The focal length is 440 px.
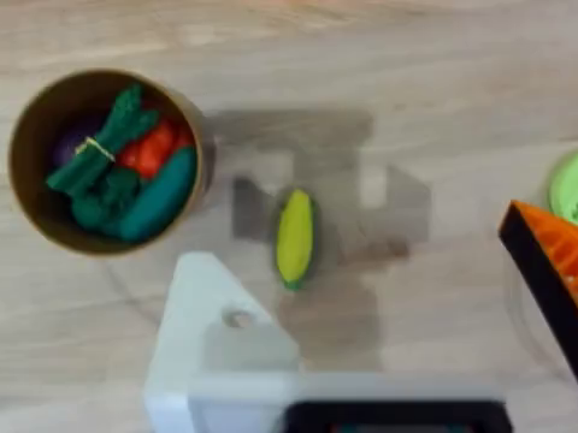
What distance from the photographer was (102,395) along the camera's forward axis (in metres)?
0.421

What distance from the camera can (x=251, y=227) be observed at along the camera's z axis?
1.414 ft

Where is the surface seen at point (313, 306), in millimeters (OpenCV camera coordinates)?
(25, 89, 431)

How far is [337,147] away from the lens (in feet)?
1.431

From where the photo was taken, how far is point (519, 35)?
445mm

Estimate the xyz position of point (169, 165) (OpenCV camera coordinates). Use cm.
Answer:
(-9.3, -4.0, 34.5)

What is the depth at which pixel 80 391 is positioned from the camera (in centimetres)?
42.0

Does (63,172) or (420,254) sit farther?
(420,254)

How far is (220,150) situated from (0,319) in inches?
10.38

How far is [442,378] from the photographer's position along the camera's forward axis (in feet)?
1.421

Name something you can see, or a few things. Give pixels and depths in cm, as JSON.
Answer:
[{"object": "vegetable", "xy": [294, 236], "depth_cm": 40.7}]

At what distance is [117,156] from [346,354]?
10.94 inches

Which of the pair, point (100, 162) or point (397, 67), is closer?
point (100, 162)

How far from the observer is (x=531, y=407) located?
43.6 cm

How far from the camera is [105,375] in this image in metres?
0.422

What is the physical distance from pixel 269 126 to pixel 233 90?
5.0 cm

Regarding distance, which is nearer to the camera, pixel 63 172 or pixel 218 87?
pixel 63 172

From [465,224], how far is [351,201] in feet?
0.386
